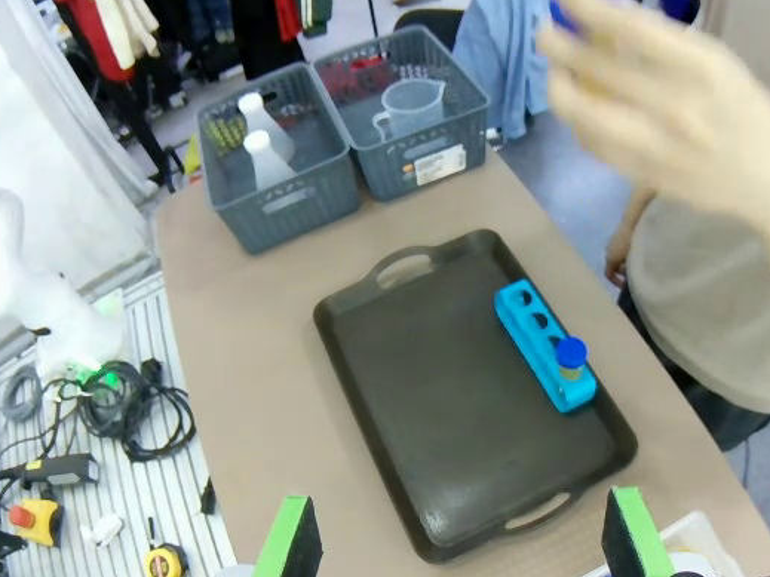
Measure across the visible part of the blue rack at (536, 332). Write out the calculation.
Physical size ≈ 17.5 cm
Opposite edges: (509, 286), (583, 404)
Size in pixels = √((583 − 509)² + (404 − 286)²) = 139 px
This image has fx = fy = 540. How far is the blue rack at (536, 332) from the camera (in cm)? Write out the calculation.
Distance = focal length × physical size / size in pixels = 540 × 17.5 / 139 = 68.0 cm
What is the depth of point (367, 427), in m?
0.646
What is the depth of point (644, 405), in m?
0.652
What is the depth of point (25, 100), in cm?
118.9
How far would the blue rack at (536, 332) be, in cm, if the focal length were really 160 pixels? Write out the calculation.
Distance = focal length × physical size / size in pixels = 160 × 17.5 / 139 = 20.1 cm
